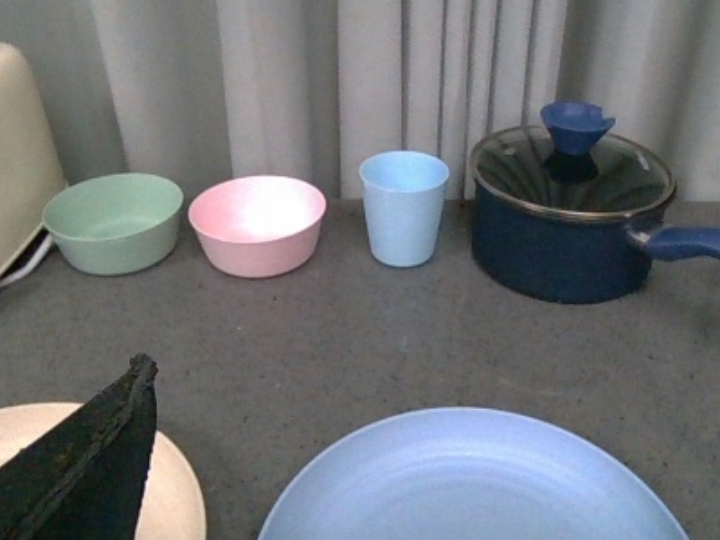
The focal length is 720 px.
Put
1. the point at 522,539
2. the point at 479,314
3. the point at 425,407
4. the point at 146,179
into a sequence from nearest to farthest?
1. the point at 522,539
2. the point at 425,407
3. the point at 479,314
4. the point at 146,179

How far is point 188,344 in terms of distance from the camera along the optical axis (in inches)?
21.09

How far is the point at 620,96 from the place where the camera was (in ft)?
2.15

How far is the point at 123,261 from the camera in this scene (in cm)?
60.1

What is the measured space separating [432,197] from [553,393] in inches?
7.18

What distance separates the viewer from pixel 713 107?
26.14 inches

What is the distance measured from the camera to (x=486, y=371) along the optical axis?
20.07 inches

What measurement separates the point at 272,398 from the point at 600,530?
0.22 metres

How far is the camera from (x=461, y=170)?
2.296ft

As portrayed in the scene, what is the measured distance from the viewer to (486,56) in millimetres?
629

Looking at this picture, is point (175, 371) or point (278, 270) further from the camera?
point (278, 270)

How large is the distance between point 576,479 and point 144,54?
1.665 ft

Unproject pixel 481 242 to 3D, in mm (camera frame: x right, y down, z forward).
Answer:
(103, -24, 601)

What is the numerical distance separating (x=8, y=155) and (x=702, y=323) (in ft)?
1.88

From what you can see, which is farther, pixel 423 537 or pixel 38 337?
pixel 38 337

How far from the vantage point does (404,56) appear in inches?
25.35

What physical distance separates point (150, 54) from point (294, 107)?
139 mm

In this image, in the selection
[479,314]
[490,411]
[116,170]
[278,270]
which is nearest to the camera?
[490,411]

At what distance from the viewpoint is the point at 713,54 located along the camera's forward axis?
0.65 meters

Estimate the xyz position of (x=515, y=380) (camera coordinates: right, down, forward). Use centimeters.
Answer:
(10.9, 7.7, 50.3)

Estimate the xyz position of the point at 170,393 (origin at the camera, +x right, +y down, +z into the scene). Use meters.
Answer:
(-0.128, 0.083, 0.495)

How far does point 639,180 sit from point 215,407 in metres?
0.36
